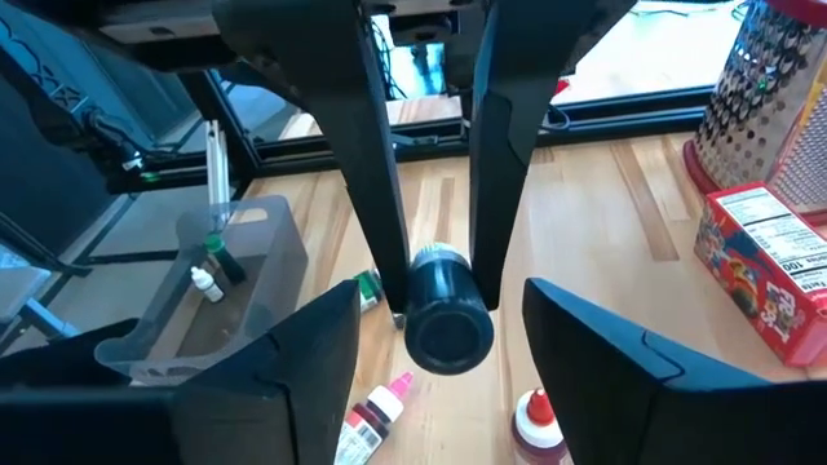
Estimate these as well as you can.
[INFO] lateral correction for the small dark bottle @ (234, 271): Left.
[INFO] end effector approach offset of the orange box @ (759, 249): 7.0 inches.
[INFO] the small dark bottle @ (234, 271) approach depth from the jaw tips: 13.3 inches.
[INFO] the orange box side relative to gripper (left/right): Right.
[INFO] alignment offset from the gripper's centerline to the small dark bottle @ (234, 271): Left: 8.4 inches and down: 6.3 inches.
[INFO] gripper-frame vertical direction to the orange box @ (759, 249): Down.
